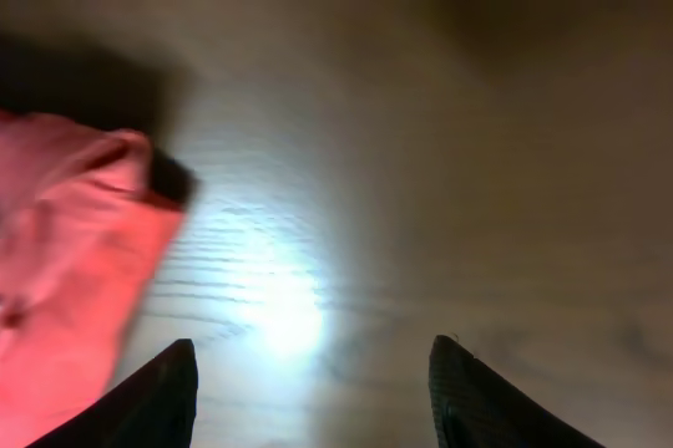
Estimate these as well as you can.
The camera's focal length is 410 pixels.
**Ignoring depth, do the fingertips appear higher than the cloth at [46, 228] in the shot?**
no

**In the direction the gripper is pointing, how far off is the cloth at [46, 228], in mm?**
roughly 73 millimetres

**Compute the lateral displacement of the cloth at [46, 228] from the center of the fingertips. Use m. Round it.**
left: 0.11 metres

